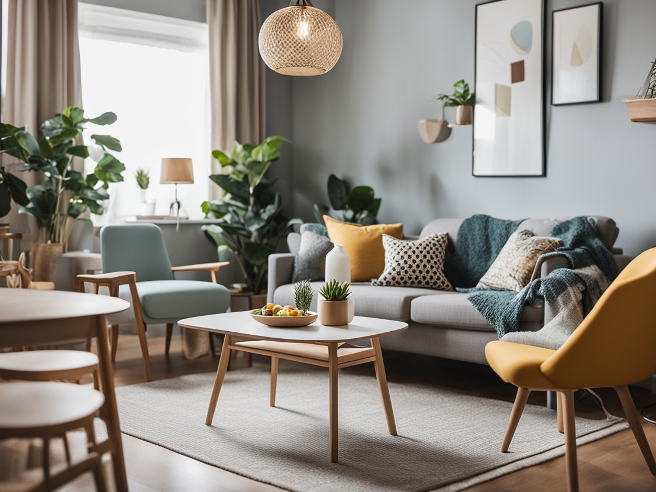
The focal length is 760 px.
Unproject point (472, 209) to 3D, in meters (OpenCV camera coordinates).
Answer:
(0.96, -0.25, 5.09)

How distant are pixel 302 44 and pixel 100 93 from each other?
246 centimetres

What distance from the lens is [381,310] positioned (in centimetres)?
420

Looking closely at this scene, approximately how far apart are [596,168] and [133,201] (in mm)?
3291

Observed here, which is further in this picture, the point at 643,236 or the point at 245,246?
the point at 245,246

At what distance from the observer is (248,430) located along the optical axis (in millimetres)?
3262

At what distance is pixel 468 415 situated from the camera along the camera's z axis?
3.53 metres

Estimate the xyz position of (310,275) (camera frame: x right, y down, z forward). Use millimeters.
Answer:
(-107, 187, 4777)

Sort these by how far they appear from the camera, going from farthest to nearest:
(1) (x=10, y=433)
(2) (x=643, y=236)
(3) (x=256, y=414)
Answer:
(2) (x=643, y=236) → (3) (x=256, y=414) → (1) (x=10, y=433)

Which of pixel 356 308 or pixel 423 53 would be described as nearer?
pixel 356 308

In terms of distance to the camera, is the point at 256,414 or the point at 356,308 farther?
the point at 356,308

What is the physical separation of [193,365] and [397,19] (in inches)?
112

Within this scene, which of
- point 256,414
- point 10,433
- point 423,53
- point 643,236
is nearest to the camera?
point 10,433

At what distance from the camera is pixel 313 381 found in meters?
4.18

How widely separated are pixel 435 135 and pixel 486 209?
61 cm

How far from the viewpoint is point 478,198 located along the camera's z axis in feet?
16.6

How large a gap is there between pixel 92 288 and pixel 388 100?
254cm

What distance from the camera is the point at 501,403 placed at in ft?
12.4

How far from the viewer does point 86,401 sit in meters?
1.92

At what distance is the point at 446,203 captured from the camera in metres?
5.25

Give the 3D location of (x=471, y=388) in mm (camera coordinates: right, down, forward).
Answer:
(774, 769, 4132)

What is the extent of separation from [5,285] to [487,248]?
281 cm

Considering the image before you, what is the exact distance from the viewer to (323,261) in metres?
4.82
